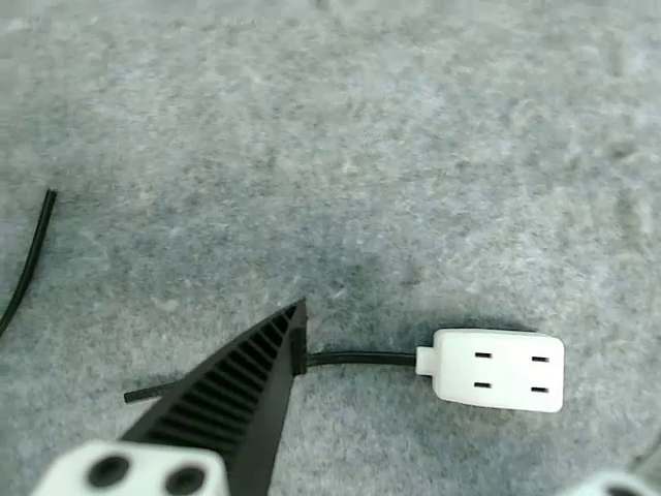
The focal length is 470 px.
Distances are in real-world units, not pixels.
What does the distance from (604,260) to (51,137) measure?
0.852 feet

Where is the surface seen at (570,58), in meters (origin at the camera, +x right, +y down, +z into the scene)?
(0.107, -0.085, 0.209)

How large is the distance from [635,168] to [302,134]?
0.15m

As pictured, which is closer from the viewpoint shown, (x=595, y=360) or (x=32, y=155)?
(x=595, y=360)

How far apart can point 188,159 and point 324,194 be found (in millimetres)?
67

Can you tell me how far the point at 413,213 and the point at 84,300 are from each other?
6.18 inches

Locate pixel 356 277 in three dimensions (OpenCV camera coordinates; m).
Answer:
(0.012, 0.013, 0.208)

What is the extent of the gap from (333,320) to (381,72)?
0.12 meters

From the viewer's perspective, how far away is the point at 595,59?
208mm

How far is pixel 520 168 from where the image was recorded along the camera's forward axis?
207 millimetres

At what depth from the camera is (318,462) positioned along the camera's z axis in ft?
0.67

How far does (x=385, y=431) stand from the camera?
0.20m

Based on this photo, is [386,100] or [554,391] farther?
[386,100]

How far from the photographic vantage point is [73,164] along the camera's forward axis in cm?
22.3

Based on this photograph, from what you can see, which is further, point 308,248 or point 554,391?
point 308,248

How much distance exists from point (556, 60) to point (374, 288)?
0.428ft

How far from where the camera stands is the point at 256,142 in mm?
217

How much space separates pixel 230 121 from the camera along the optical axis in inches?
8.63

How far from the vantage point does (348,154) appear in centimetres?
21.3

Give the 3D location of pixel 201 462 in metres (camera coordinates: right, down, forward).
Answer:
(-0.020, 0.033, 0.072)

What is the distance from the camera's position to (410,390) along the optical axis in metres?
0.20
